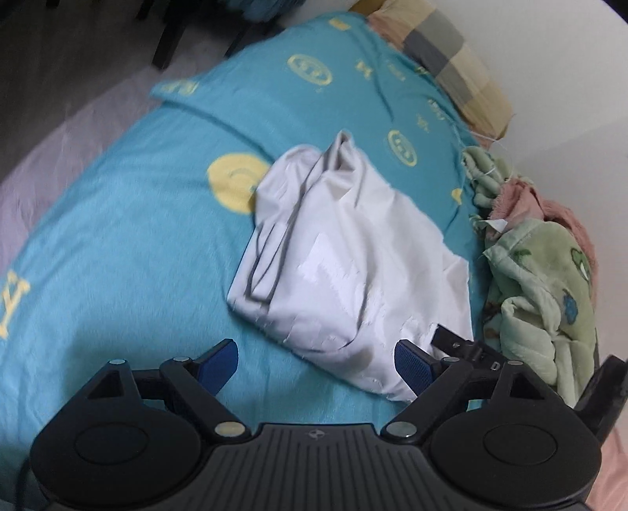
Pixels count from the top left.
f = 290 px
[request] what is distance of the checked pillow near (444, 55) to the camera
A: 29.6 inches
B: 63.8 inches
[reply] A: 29.6 inches
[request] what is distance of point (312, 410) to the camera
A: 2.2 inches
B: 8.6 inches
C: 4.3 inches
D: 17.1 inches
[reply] B: 8.6 inches
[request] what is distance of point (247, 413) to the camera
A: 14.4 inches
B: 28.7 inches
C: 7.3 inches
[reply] C: 7.3 inches
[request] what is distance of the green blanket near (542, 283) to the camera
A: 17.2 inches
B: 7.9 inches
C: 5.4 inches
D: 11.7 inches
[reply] A: 17.2 inches
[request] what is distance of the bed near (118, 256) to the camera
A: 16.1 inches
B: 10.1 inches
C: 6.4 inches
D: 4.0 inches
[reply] C: 6.4 inches
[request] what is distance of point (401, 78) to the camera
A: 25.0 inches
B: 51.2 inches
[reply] A: 25.0 inches
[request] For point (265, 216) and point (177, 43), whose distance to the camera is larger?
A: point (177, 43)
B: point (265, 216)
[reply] A: point (177, 43)
